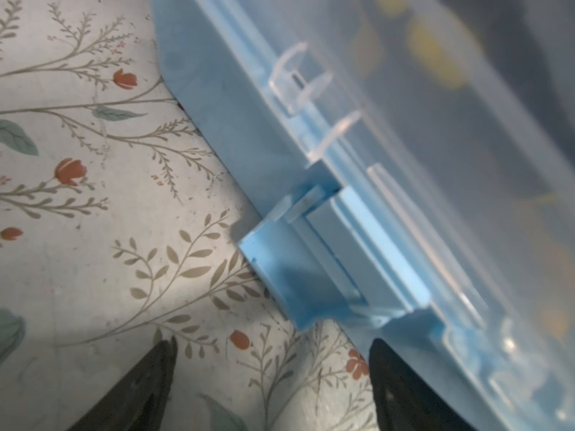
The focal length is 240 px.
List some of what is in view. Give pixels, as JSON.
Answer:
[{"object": "blue latch", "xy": [297, 268]}]

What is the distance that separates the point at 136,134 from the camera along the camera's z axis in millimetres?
115

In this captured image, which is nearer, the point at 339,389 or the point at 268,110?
the point at 268,110

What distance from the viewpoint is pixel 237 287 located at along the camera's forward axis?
11.4cm

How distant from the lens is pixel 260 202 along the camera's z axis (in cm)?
11.7

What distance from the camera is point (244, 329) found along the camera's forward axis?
110 mm

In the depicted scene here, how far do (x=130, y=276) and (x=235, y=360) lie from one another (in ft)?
0.19

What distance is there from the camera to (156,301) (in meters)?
0.10

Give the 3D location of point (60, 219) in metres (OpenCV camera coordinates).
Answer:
(-0.095, 0.002, 0.094)

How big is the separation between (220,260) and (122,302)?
0.141 ft

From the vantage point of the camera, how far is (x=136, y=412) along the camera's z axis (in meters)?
0.07

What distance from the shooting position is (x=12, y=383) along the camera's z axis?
7.7 cm

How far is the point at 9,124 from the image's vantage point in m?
0.10

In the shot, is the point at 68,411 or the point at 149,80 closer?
the point at 68,411

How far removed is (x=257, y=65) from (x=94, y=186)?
90 mm

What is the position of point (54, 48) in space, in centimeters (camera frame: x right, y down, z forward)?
(-11.6, -7.7, 11.1)

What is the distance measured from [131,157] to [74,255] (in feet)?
0.15

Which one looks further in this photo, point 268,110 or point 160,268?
point 160,268
